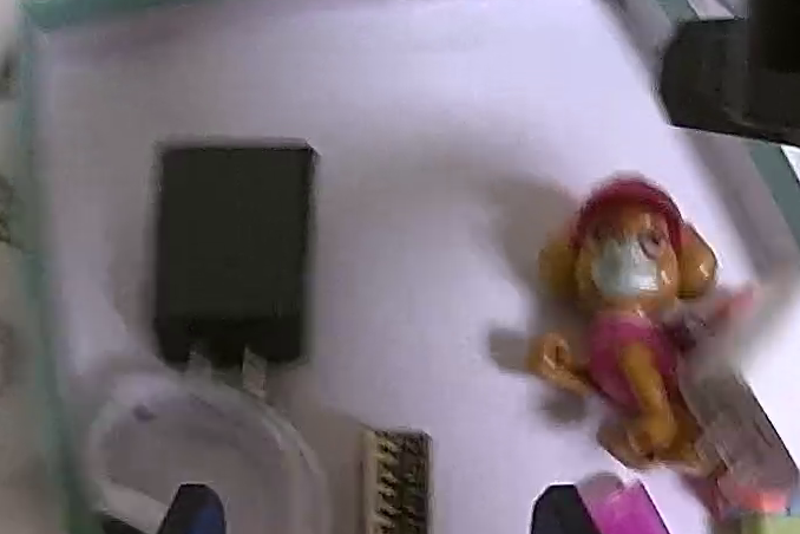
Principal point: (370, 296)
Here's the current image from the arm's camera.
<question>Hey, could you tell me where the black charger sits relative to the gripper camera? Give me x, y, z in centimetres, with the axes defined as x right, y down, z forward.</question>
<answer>-3.2, -1.6, 16.9</answer>
